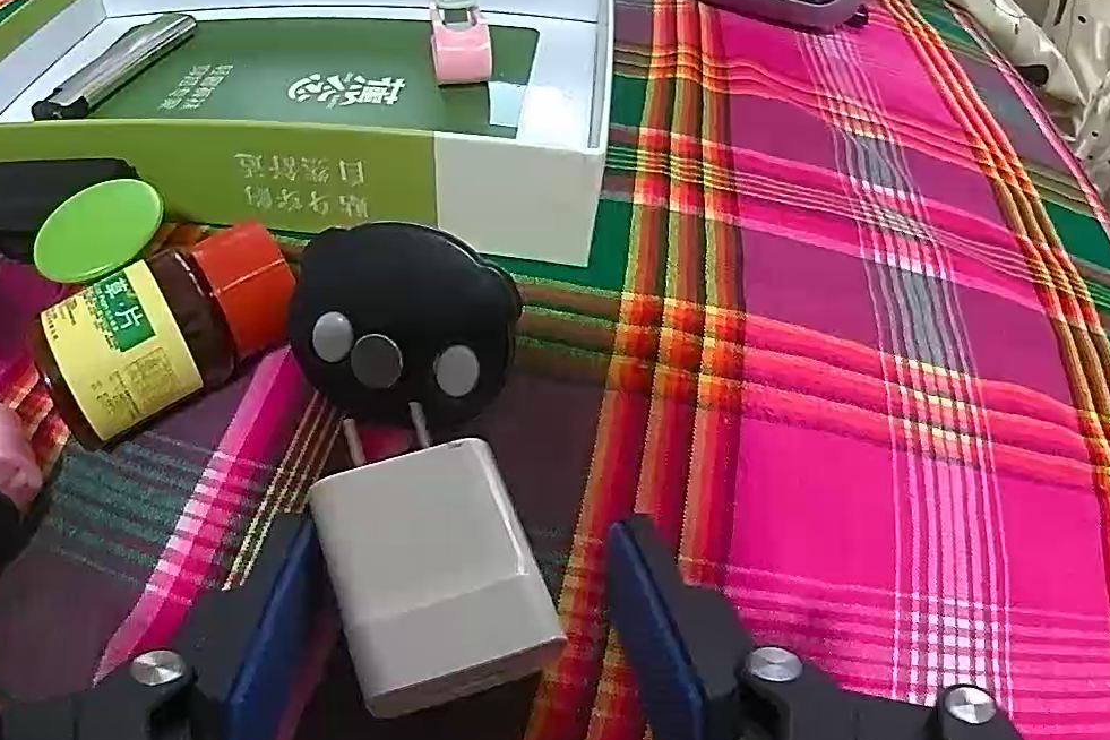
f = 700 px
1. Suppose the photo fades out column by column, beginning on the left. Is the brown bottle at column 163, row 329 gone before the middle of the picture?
Yes
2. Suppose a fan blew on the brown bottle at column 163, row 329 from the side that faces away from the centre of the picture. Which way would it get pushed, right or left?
Right
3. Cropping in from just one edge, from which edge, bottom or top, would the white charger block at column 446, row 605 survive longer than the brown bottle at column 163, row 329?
Top
